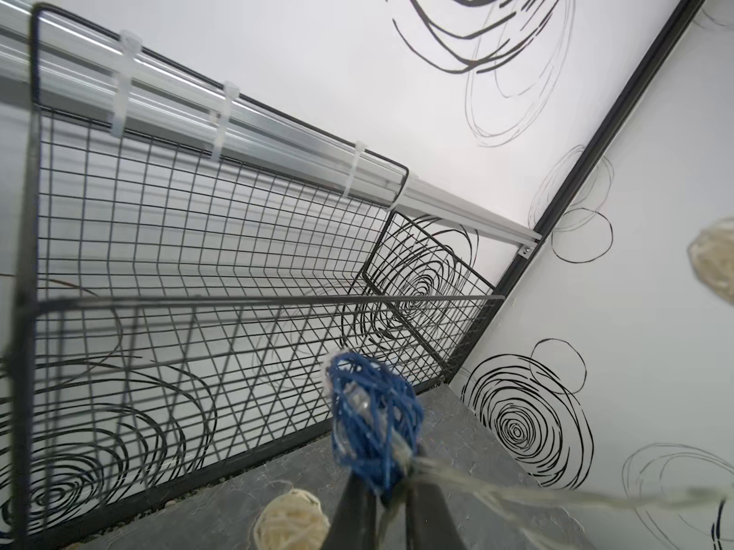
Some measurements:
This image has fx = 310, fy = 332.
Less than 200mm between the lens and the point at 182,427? no
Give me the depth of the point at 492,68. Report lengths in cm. 35.8cm
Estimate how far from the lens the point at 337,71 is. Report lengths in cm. 26.6cm
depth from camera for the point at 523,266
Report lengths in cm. 72.5cm
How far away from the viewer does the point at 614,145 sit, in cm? 61.9cm
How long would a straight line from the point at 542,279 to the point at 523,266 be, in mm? 51mm
